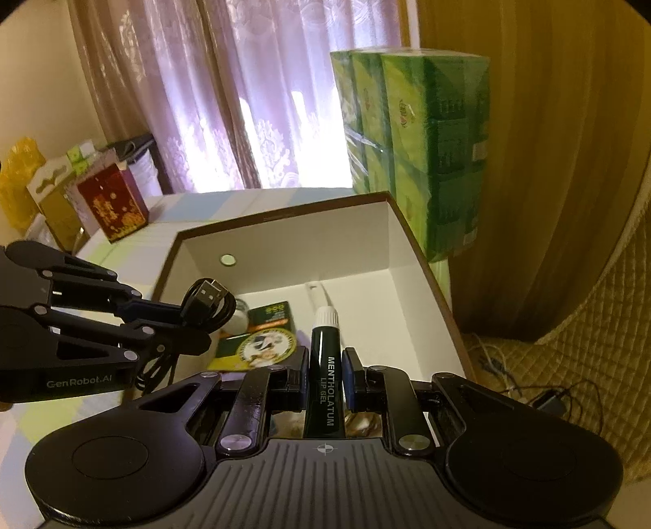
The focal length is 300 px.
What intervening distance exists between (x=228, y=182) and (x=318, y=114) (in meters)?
0.631

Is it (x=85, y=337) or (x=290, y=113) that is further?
(x=290, y=113)

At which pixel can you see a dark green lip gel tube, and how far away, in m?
(324, 366), 0.122 m

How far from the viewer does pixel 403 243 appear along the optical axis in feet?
0.960

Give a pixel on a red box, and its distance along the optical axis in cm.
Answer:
(111, 205), 50.8 cm

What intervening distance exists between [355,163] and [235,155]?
1144 mm

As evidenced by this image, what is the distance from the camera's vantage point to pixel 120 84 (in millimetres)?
1204

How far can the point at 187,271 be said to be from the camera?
329 millimetres

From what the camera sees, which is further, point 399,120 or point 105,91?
point 105,91

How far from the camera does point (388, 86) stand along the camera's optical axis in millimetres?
286

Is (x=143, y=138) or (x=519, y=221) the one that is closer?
(x=519, y=221)

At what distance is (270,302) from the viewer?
15.05 inches

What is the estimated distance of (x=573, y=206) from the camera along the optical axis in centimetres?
44.4

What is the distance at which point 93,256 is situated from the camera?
54.9cm

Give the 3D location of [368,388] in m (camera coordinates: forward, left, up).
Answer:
(0.092, -0.014, -0.034)

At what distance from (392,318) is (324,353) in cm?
22.3

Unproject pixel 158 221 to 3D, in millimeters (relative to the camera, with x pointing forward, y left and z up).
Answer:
(590, 367, 130)

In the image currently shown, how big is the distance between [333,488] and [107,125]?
2245 mm

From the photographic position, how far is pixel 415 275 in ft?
0.872
